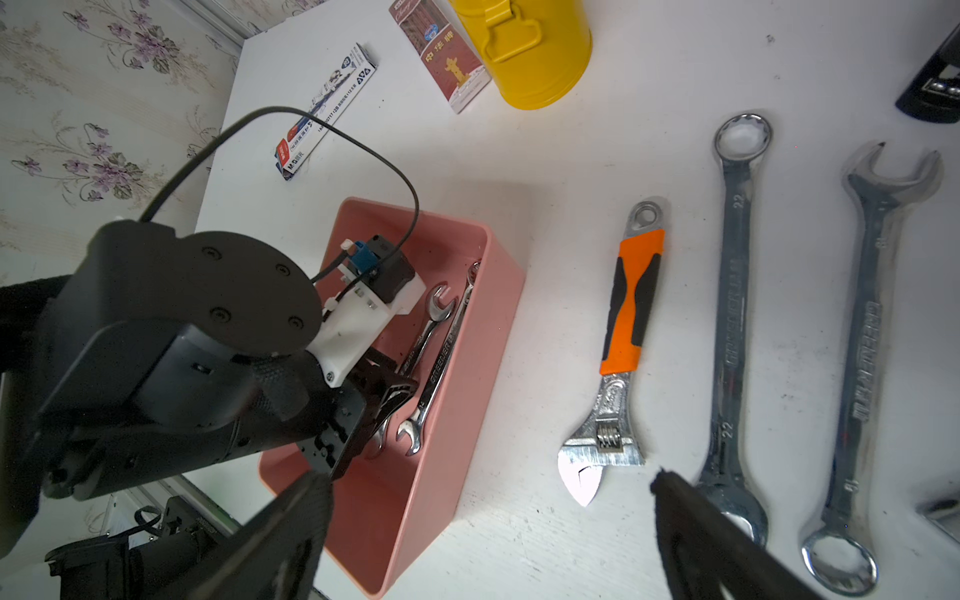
Operator: How far away from the viewer does the box at (458, 71) sit? I need it in millimetres.
Robot: 353
Operator: Looking down from my wrist, is the box at (458, 71) off to my left?
Robot: yes
Operator: How far to the left or right of where the gripper is pointing is the long silver wrench at (741, 140)? I need it in millimetres.
Robot: right 179
Operator: How far is the yellow cup displaced sideways from the gripper fingers? I need it in millimetres.
Robot: right 35
Operator: What is the projected distance from the fingertips to the long silver wrench at (741, 140) along the approach direction? I need it in millimetres.
Robot: 193
